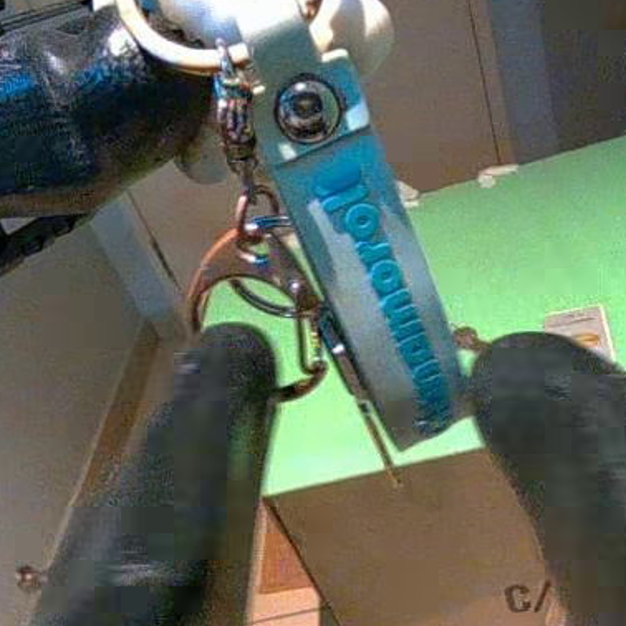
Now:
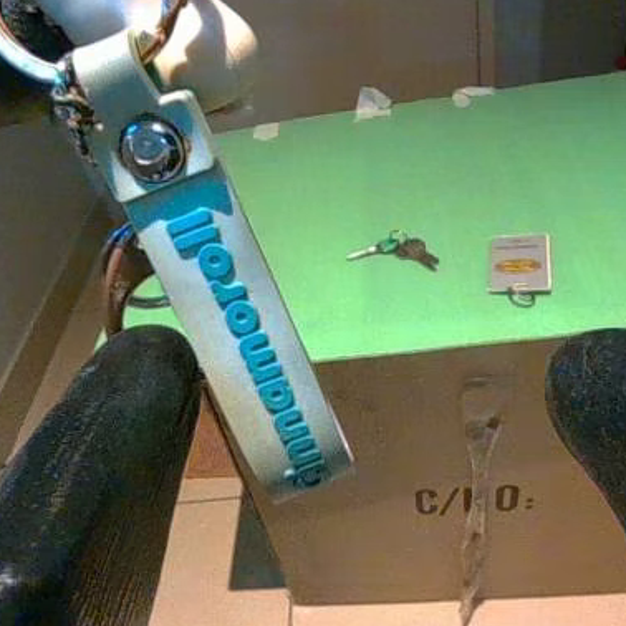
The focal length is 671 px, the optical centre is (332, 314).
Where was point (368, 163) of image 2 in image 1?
hidden
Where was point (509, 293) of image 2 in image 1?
hidden
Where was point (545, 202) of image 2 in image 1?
[592, 273]
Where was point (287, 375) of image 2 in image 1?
moved
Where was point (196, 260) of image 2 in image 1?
moved
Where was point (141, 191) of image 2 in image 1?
moved
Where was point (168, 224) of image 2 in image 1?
moved
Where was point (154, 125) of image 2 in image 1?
moved
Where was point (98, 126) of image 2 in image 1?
moved
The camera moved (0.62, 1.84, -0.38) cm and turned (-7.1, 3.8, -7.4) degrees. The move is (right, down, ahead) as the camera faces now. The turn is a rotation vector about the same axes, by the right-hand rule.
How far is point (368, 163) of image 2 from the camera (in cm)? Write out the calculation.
In image 1: hidden, so can't triangulate
Depth ≈ 74.2 cm
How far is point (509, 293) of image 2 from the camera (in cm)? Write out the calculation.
In image 1: hidden, so can't triangulate
Depth ≈ 54.2 cm
